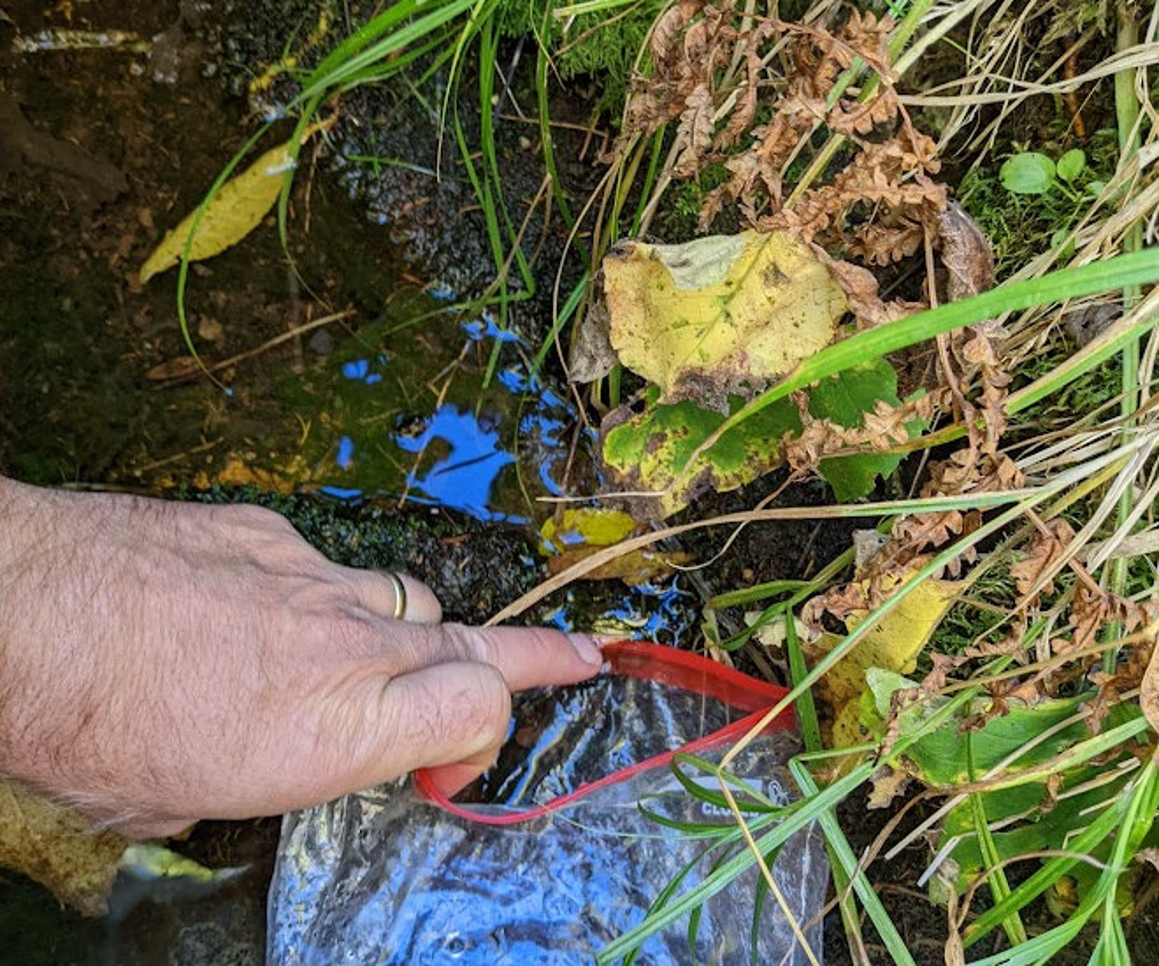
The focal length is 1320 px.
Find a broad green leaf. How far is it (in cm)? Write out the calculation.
Pixel: (719, 311)
Edges: (610, 318), (845, 304)
Size in the image = sqrt((845 - 610)**2 + (318 - 304)**2) = 235 px
Actual size ~ 8.0 cm
Distance = focal length * actual size / size in the image = 1320 * 8.0 / 235 = 44.9 cm
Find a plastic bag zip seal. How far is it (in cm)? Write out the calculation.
Pixel: (661, 673)
Edges: (439, 807), (780, 687)
Size in the image = sqrt((780 - 439)**2 + (807 - 687)**2) = 361 px
Actual size ~ 14.9 cm
Distance = focal length * actual size / size in the image = 1320 * 14.9 / 361 = 54.5 cm
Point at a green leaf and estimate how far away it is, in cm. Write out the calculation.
Pixel: (676, 443)
Edges: (604, 466), (799, 431)
Size in the image = sqrt((799 - 604)**2 + (466 - 431)**2) = 198 px
Actual size ~ 7.1 cm
Distance = focal length * actual size / size in the image = 1320 * 7.1 / 198 = 47.3 cm
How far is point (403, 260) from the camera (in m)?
0.55
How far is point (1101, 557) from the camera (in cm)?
44.3
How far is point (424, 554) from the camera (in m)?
0.56
